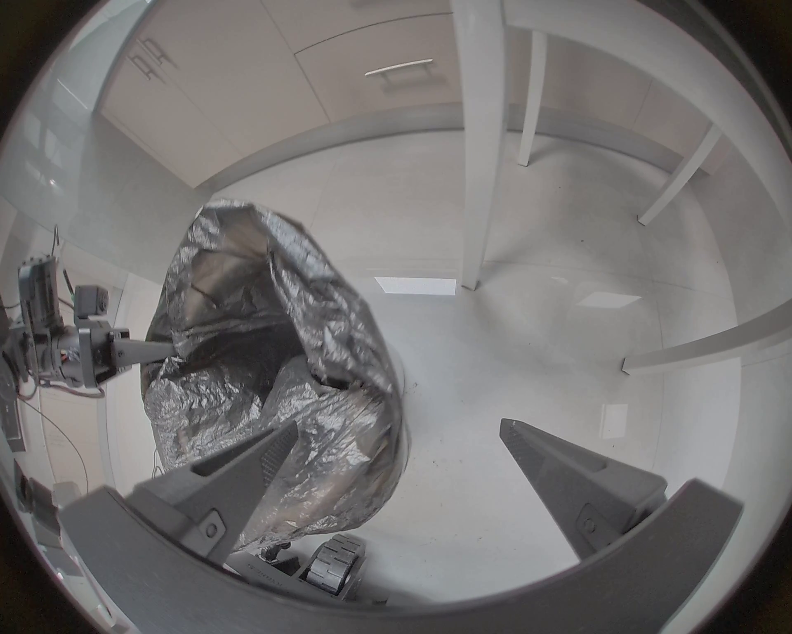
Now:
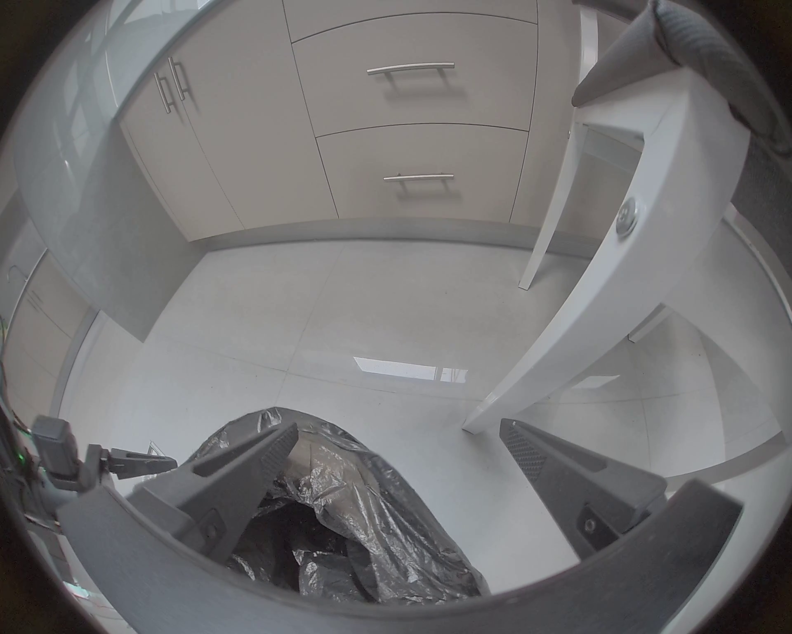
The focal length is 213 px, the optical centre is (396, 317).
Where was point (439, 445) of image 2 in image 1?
[440, 302]
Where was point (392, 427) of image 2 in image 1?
[394, 290]
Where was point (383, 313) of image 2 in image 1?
[382, 198]
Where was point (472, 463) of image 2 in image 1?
[472, 319]
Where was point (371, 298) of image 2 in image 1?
[370, 187]
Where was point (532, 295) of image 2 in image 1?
[532, 171]
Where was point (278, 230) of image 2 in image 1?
[275, 151]
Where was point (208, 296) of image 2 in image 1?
hidden
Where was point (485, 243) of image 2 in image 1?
hidden
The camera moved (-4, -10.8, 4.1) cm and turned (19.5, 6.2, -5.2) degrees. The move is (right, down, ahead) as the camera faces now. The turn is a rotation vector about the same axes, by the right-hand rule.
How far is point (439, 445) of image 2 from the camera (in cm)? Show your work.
Match in image 1: (440, 302)
Lens distortion: too large to triangulate
Depth ≈ 32.3 cm
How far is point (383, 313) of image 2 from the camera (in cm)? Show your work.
Match in image 1: (382, 198)
Lens distortion: too large to triangulate
Depth ≈ 48.9 cm
